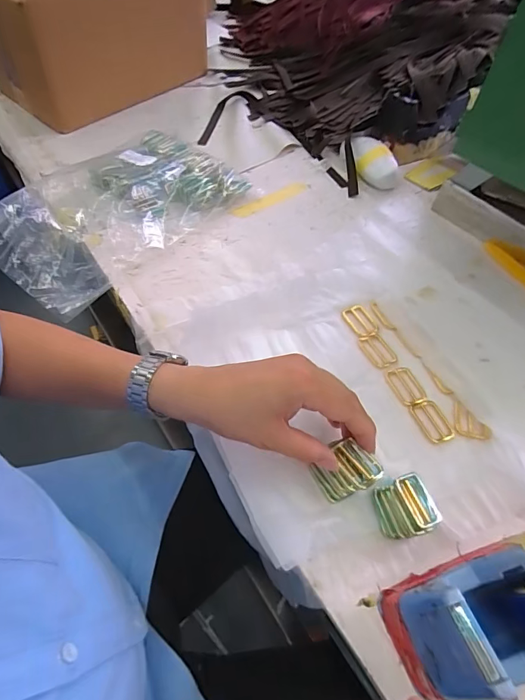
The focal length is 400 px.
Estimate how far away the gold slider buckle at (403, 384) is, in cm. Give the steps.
Edges: (393, 368), (416, 403)
Physical span ≈ 4.6 cm
Span in the image = sqrt((416 - 393)^2 + (403 - 368)^2) = 42 px
Depth = focal length * physical span / span in the image = 400 * 4.6 / 42 = 43.8 cm
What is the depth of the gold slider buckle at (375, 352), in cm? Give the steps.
Edges: (364, 337), (388, 367)
Physical span ≈ 4.4 cm
Span in the image = sqrt((388 - 364)^2 + (367 - 337)^2) = 38 px
Depth = focal length * physical span / span in the image = 400 * 4.4 / 38 = 46.3 cm
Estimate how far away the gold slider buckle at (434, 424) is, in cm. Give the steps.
Edges: (417, 400), (445, 442)
Physical span ≈ 5.2 cm
Span in the image = sqrt((445 - 417)^2 + (442 - 400)^2) = 50 px
Depth = focal length * physical span / span in the image = 400 * 5.2 / 50 = 41.6 cm
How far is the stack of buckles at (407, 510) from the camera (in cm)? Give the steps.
Edges: (399, 476), (417, 536)
Physical span ≈ 5.5 cm
Span in the image = sqrt((417 - 399)^2 + (536 - 476)^2) = 63 px
Depth = focal length * physical span / span in the image = 400 * 5.5 / 63 = 34.9 cm
